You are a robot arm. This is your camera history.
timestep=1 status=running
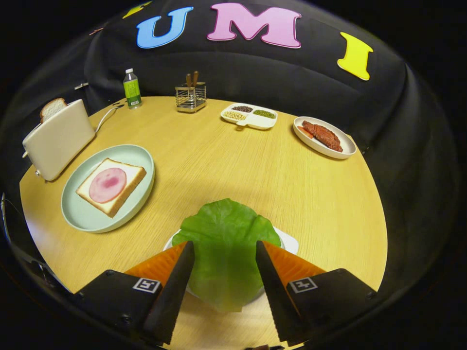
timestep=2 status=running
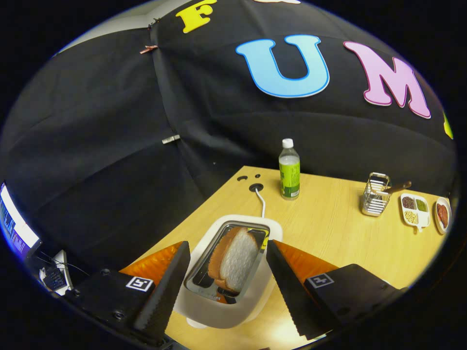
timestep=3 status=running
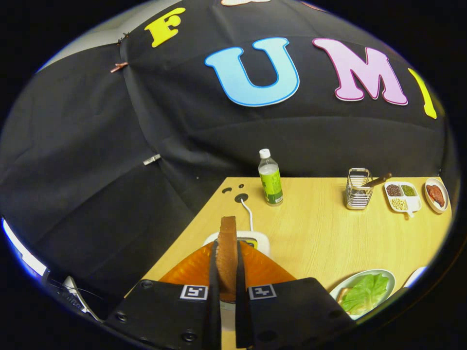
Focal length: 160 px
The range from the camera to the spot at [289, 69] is 15.6in.
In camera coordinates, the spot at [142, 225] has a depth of 27.2in.
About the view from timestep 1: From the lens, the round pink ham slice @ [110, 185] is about 8.0in away.
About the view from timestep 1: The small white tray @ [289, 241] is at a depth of 6.9in.
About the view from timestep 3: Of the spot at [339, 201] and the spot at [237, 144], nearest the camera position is the spot at [339, 201].
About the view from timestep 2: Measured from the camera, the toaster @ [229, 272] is 5.4in away.
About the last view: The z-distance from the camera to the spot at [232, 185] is 28.3in.
